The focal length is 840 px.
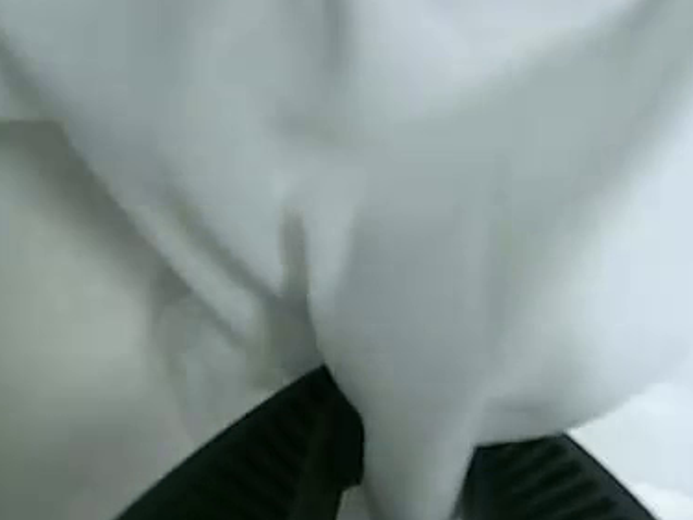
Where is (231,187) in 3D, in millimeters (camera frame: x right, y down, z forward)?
(-19, -12, 144)

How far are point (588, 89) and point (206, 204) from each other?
0.221 feet

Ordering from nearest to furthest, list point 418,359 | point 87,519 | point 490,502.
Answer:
point 490,502 → point 418,359 → point 87,519

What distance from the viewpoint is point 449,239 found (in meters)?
0.137

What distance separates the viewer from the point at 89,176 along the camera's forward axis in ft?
0.510

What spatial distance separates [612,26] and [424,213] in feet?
0.147

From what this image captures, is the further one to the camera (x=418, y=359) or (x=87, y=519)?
(x=87, y=519)

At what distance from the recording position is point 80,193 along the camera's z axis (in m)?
0.155

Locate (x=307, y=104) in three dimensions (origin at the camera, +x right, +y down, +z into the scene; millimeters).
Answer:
(-6, -26, 141)

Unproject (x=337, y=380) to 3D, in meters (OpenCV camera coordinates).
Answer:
(-0.002, 0.021, 0.144)

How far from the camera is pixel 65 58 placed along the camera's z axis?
14.4cm

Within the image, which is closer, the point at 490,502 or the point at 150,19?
the point at 490,502

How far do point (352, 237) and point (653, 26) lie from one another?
61 millimetres

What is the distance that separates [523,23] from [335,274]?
0.174 feet

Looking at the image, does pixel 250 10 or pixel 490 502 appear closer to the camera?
pixel 490 502

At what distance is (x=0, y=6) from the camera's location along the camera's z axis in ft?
0.475

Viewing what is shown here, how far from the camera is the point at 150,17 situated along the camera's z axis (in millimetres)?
143

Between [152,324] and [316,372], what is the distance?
33 mm

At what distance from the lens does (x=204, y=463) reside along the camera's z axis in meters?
0.120

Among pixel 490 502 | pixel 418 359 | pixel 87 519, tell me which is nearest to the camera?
pixel 490 502

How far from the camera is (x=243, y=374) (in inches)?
6.31

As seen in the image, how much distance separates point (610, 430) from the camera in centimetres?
15.8

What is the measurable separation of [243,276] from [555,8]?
0.232ft
